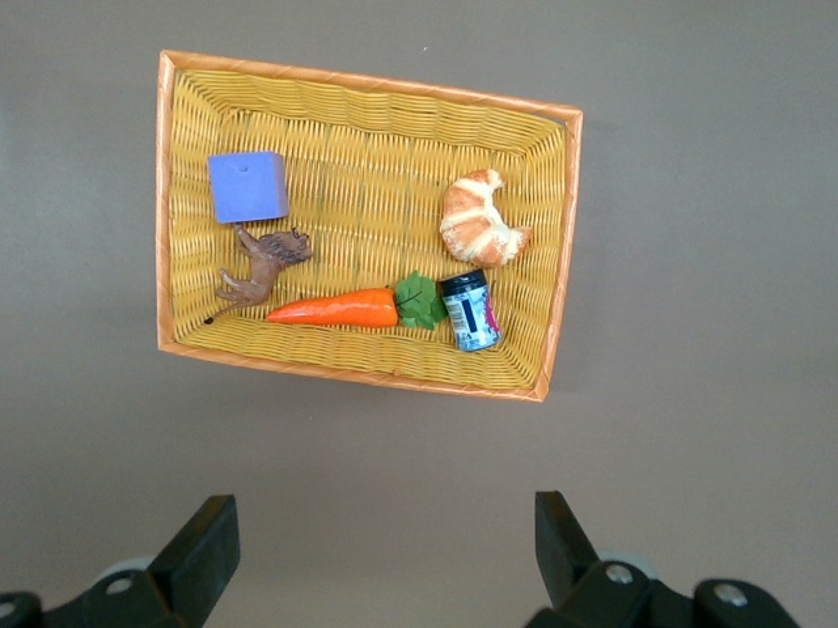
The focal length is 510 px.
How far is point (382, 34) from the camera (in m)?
0.514
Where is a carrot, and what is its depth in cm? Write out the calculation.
Position in the image: (364, 308)
Edges: (280, 307), (396, 307)
Size in the image = 396 - 280 = 116 px
Physical size: about 12.6 cm
Distance from the camera = focal length * physical size / size in the image = 510 * 12.6 / 116 = 55.4 cm
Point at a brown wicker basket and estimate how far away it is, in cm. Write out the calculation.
Position in the image: (373, 147)
Edges: (157, 203), (569, 255)
Size in the image = sqrt((569 - 157)^2 + (255 - 203)^2) = 415 px
Physical size: about 39.0 cm
Distance from the camera = focal length * physical size / size in the image = 510 * 39.0 / 415 = 47.9 cm
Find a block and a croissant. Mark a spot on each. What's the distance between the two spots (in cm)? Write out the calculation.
Block: at (245, 179), depth: about 47.1 cm
Croissant: at (478, 238), depth: about 49.8 cm
Gap in the image plane: about 22.6 cm
Depth gap = 49.8 - 47.1 = 2.7 cm
Total distance = sqrt(gap in the image plane^2 + depth gap^2) = sqrt(22.6^2 + 2.7^2) = 22.8 cm
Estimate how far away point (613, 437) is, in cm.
57.6
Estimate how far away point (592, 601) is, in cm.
9.5
